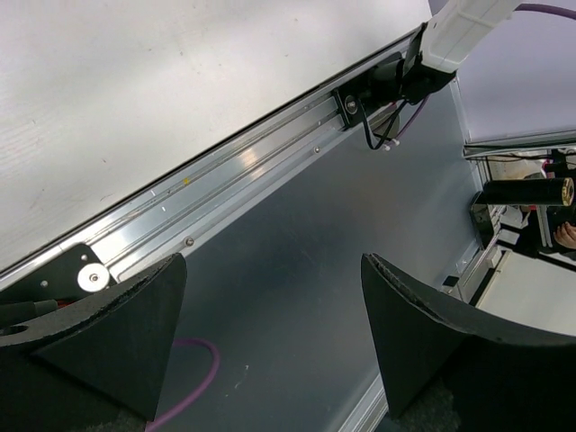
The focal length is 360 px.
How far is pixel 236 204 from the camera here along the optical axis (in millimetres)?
462

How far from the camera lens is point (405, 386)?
3.79 inches

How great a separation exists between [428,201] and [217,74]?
518mm

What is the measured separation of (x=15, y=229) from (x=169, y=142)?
172mm

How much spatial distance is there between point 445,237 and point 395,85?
1.298 feet

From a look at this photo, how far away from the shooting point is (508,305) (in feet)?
8.453

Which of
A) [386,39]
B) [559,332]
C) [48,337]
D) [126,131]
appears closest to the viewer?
[48,337]

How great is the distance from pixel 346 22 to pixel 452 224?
19.71 inches

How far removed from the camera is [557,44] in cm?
65.0

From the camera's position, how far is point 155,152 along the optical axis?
15.51 inches

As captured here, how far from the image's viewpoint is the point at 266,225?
1.618ft

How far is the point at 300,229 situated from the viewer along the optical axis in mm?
531

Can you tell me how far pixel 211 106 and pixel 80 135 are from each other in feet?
0.496

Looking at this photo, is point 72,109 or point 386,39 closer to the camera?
point 72,109

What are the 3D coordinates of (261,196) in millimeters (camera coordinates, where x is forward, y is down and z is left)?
(486, -32, 34)

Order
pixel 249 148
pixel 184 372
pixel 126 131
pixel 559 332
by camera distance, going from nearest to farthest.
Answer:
pixel 126 131, pixel 184 372, pixel 249 148, pixel 559 332

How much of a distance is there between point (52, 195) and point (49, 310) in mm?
145

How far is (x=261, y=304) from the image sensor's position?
0.493 meters

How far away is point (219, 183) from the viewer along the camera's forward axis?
1.463ft

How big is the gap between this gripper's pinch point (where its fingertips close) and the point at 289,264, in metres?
0.375

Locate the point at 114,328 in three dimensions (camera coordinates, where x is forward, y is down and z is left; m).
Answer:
(0.088, 0.027, 0.043)

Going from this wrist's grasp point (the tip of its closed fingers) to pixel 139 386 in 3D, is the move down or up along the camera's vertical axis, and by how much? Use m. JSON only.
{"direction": "down", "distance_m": 0.032}

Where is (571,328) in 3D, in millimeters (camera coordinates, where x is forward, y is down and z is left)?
(2262, 704, -1848)

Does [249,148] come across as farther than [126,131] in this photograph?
Yes

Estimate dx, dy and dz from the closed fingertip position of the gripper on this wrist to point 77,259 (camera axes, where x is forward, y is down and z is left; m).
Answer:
(0.194, 0.022, 0.199)

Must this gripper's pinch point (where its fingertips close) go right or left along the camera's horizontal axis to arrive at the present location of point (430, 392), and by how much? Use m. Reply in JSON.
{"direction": "right", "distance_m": 0.038}

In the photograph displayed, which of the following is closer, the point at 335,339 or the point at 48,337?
the point at 48,337
